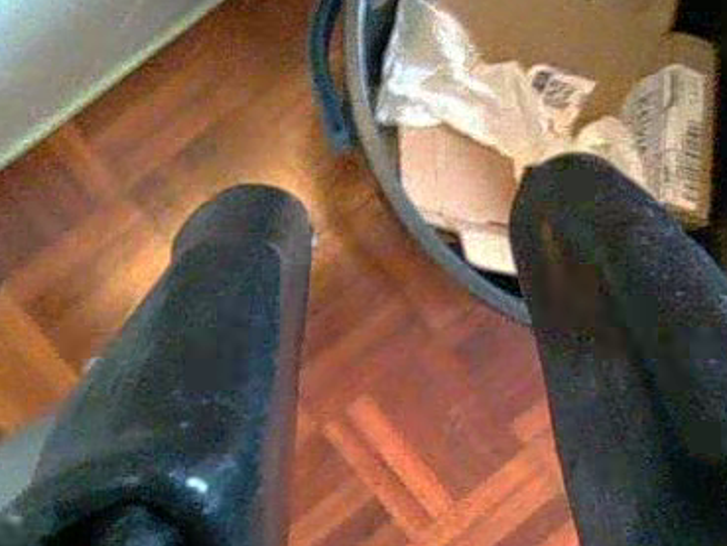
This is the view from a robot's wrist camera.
Tell me how far into the scene point (261, 308) sits, measured from the camera. [centimetres] Tell me briefly. Point (261, 308) sits 6.9 centimeters from the camera.
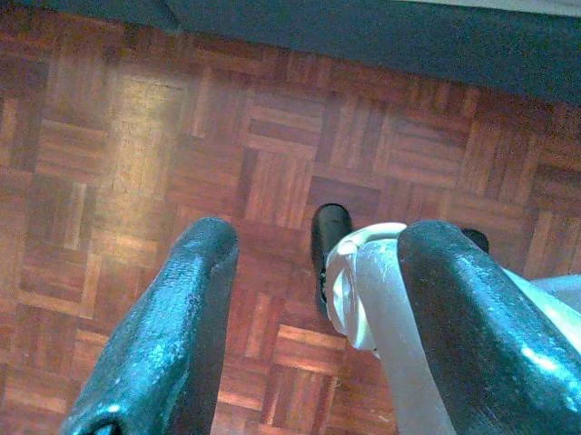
Tell me how far into the scene the parquet floor located at (182, 136) sits, measured from the camera. [centimetres] Tell me briefly. The parquet floor located at (182, 136) sits 65.9 centimeters from the camera.
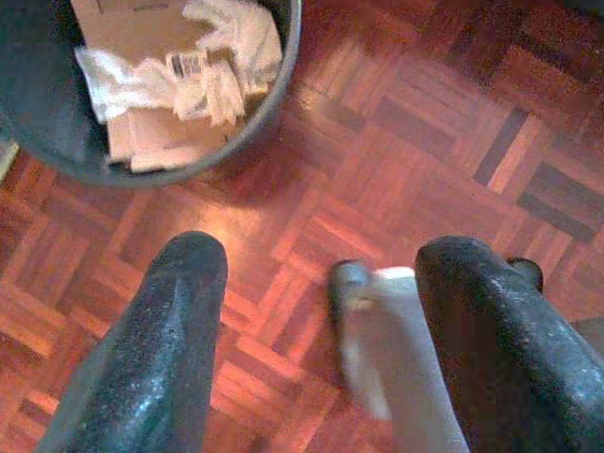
Tell me how far into the scene the dark waste bin located at (43, 135) sits, measured from the camera. [centimetres] Tell me briefly. The dark waste bin located at (43, 135) sits 39.3 centimeters from the camera.
